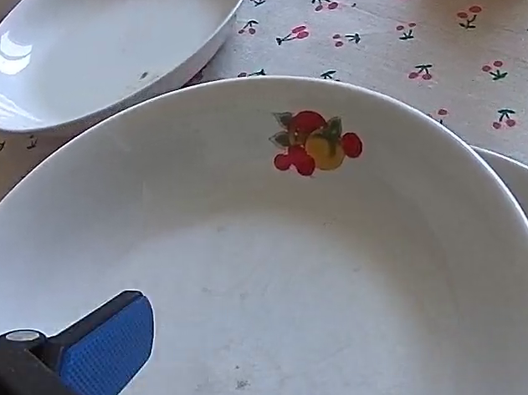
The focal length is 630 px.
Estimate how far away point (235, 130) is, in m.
0.186
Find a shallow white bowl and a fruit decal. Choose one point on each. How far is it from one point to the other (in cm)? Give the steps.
Shallow white bowl: at (362, 316), depth ≈ 15.7 cm
Fruit decal: at (311, 142), depth ≈ 17.9 cm
Difference across the image ≈ 4.7 cm
Depth difference = 17.9 − 15.7 = 2.2 cm
Distance = √(difference across the image² + depth difference²) = √(4.7² + 2.2²) = 5.2 cm
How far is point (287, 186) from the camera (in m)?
0.180
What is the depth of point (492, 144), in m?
0.251
